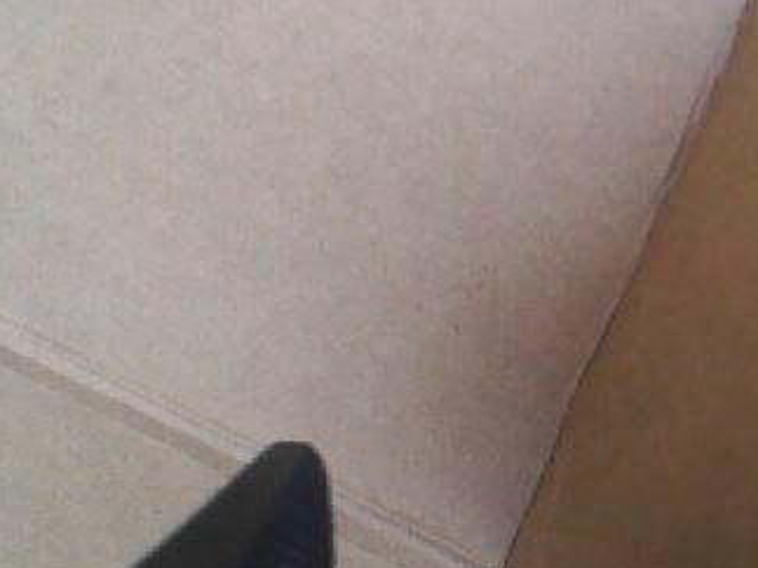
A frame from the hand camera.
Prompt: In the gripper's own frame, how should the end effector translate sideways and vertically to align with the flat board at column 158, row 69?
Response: Left 0.062 m, up 0.032 m

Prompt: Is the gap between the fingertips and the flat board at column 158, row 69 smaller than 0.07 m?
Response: No

